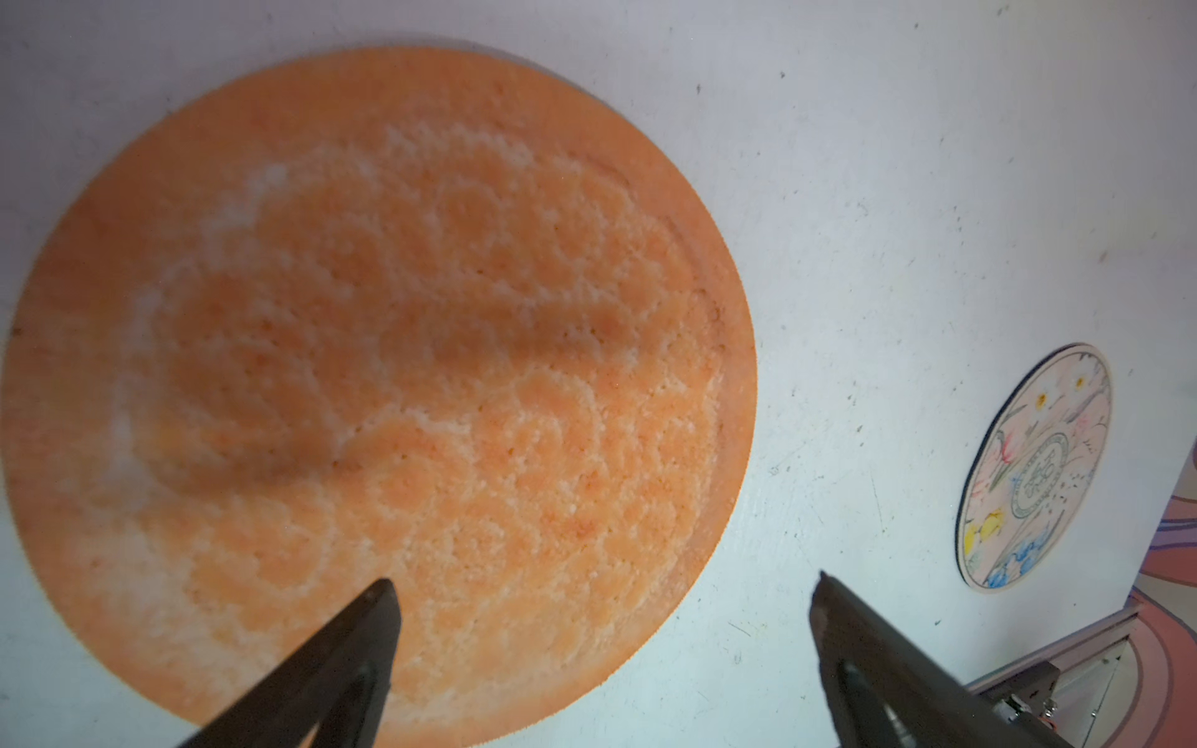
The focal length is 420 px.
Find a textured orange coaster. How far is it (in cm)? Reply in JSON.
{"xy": [375, 354], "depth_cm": 11.5}
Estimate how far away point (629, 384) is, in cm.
14.8
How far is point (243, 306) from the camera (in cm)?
10.2
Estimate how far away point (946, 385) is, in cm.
23.0
